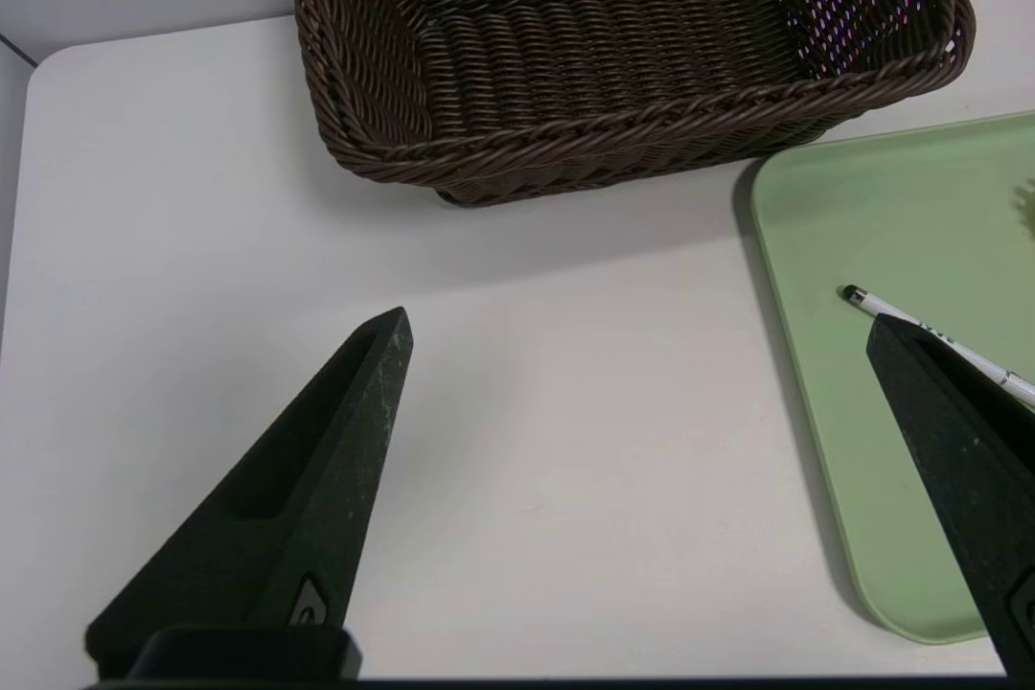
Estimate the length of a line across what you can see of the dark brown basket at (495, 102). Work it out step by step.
Physical span ≈ 26.0 cm
Edges: (313, 102), (895, 102)
Apparent span = 895 - 313 = 582 px
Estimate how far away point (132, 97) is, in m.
0.389
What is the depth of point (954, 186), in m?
0.363
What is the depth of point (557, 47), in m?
0.382
